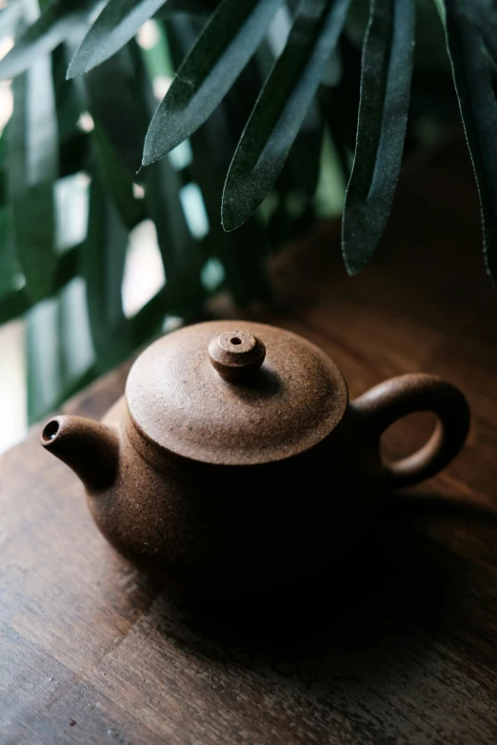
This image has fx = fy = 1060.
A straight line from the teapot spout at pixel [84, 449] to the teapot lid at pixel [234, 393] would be 5.6 cm long.
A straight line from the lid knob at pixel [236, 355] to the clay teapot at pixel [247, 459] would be 3.5 cm long.
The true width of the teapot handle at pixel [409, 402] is 3.8 cm.
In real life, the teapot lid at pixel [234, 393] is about 7.5 cm long.
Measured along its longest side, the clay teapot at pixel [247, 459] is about 14.4 cm.
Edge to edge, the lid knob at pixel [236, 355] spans 1.9 cm.
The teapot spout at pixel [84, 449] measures 1.9 cm across.
